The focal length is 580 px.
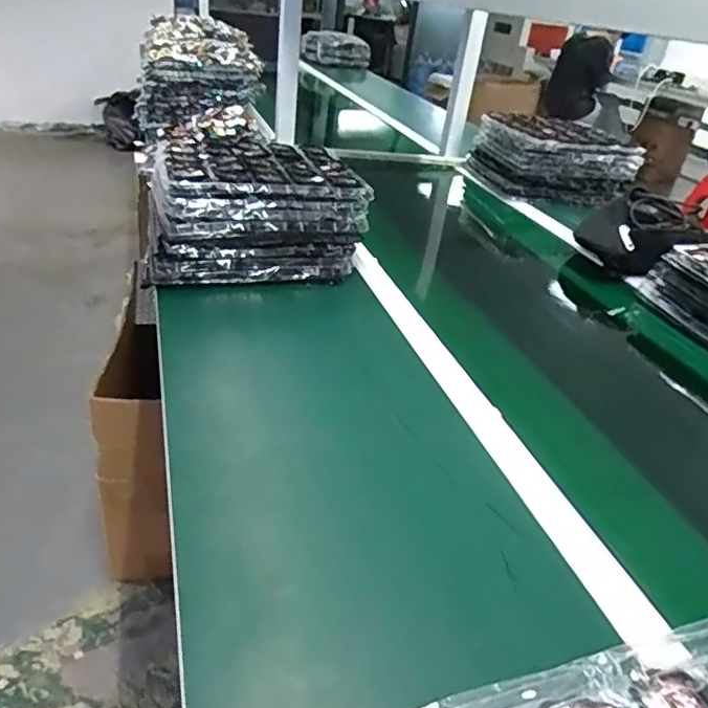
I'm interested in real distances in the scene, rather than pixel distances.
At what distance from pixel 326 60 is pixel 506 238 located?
5.112ft

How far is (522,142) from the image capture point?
3.977 feet

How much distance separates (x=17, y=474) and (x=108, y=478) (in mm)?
448

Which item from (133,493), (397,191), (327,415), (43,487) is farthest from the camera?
(397,191)

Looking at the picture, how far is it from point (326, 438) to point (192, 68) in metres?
1.066

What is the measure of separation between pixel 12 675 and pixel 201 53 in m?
1.314

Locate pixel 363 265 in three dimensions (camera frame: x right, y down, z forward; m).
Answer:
(0.014, -0.131, 0.857)

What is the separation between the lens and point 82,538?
127.1 centimetres

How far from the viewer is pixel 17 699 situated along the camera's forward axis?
3.210 ft

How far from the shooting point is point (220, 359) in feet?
2.165

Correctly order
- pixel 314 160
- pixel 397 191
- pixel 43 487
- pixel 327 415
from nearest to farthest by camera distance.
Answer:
pixel 327 415
pixel 314 160
pixel 43 487
pixel 397 191

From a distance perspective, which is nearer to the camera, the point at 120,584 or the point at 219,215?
the point at 219,215

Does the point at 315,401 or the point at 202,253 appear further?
the point at 202,253

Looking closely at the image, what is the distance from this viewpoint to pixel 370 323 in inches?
27.38

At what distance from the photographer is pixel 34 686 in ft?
3.273

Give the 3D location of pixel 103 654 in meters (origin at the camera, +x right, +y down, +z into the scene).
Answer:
(-0.457, 0.545, 1.056)

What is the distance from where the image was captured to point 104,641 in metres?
1.073

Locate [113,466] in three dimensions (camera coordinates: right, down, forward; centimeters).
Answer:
(-41.5, 19.4, 99.5)

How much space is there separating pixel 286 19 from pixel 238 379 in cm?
94.0

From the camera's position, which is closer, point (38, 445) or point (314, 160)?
point (314, 160)

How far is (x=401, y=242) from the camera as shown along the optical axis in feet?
5.226

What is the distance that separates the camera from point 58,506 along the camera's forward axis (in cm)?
128.5

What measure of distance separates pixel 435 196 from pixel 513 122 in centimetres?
26.7
